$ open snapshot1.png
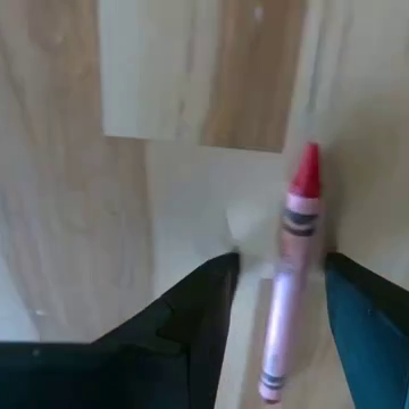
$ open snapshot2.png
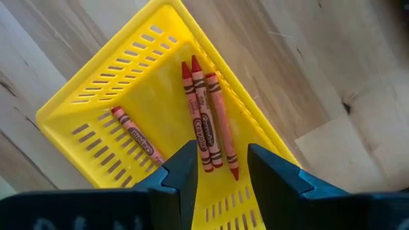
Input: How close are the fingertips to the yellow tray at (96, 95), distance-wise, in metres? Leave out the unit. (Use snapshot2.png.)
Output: 0.100
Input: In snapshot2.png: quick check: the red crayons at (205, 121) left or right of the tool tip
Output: left
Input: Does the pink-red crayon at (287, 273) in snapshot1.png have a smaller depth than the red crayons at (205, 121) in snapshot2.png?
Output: Yes
